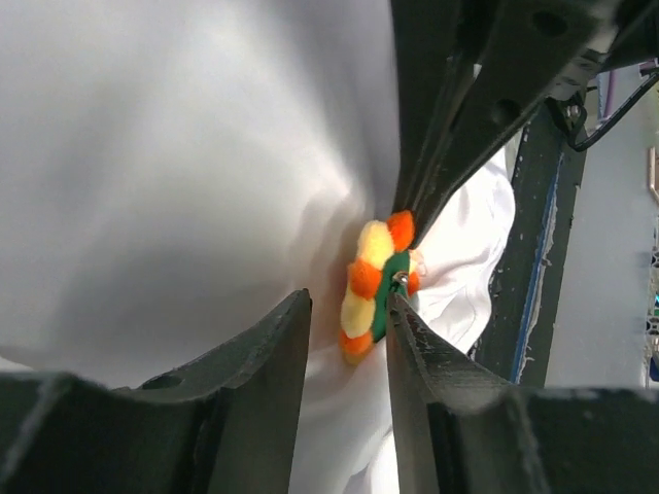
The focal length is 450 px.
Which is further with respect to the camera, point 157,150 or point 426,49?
point 157,150

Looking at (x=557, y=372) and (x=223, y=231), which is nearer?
(x=223, y=231)

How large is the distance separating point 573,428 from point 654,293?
84.8 centimetres

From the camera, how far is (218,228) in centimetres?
15.1

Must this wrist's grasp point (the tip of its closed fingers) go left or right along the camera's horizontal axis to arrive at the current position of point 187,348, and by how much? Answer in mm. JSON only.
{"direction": "left", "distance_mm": 50}

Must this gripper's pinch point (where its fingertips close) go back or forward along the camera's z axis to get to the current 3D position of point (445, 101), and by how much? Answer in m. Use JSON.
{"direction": "back", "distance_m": 0.020}

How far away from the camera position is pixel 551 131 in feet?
1.218

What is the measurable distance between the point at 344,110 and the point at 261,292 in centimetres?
8.4

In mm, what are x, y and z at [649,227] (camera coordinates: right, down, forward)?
(521, -31, 679)

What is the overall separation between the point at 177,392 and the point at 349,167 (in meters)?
0.139

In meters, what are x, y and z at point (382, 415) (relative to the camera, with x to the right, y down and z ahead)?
(0.022, 0.069, 0.180)

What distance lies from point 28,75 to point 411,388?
0.118 m

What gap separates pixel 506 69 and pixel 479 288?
0.144 meters

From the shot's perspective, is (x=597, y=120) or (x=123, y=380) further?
(x=597, y=120)

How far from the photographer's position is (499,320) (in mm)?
296

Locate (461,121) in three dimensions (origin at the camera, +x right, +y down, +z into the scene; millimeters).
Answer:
(40, -38, 132)

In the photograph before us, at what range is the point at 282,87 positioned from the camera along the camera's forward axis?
0.169m

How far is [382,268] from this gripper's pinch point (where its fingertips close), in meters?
0.021

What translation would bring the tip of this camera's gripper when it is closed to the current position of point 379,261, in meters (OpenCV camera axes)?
(0.012, -0.013, 0.011)

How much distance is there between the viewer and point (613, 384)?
1.634ft

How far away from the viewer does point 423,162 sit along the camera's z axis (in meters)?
0.149

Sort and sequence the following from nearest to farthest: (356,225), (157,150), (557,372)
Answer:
1. (157,150)
2. (356,225)
3. (557,372)

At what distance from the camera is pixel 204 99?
148 millimetres

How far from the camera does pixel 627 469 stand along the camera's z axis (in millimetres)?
28

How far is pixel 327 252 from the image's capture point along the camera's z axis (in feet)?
0.600

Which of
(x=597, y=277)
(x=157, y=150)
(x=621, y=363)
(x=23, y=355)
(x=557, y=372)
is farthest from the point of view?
(x=621, y=363)

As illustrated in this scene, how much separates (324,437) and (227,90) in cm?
12.9
